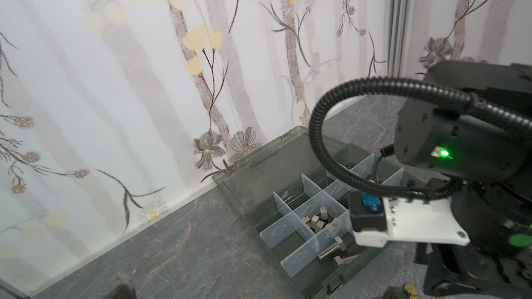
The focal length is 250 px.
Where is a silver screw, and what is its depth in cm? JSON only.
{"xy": [338, 245], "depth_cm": 41.6}
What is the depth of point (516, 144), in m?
0.14
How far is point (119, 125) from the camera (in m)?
0.51
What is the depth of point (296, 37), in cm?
62.9
